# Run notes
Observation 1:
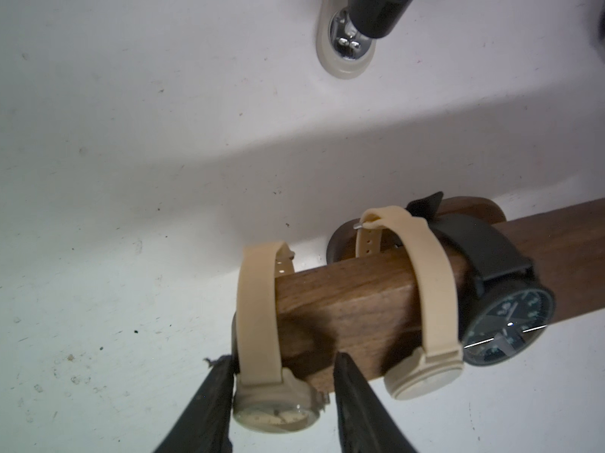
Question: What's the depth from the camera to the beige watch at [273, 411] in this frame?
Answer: 8.3 centimetres.

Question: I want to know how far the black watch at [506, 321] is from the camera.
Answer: 10.1 centimetres.

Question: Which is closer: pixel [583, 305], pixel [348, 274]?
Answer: Pixel [348, 274].

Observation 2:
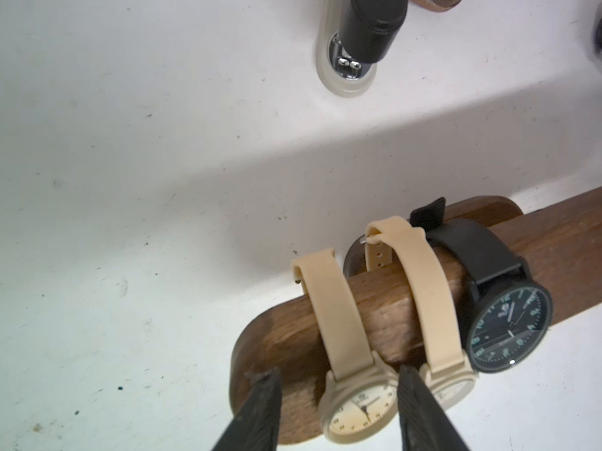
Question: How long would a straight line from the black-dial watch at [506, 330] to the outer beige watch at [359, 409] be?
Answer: 6.3 centimetres.

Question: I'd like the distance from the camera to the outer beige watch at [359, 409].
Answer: 10.4 centimetres.

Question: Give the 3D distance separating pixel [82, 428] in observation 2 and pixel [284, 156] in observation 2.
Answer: 18.2 centimetres.

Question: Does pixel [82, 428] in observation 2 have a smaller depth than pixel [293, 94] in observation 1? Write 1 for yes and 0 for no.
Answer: 0

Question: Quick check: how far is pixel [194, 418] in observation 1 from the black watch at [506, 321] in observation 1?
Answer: 11.1 centimetres.

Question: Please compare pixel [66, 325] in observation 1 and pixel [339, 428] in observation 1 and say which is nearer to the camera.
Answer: Pixel [339, 428] in observation 1.

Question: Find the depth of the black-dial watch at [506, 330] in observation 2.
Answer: 10.7 centimetres.

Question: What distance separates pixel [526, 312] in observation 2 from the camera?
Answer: 10.6 centimetres.

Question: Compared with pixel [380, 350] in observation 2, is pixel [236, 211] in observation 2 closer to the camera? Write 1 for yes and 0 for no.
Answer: 0

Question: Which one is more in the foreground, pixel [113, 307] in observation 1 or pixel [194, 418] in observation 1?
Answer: Pixel [194, 418] in observation 1.

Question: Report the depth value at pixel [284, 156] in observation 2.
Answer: 18.5 centimetres.

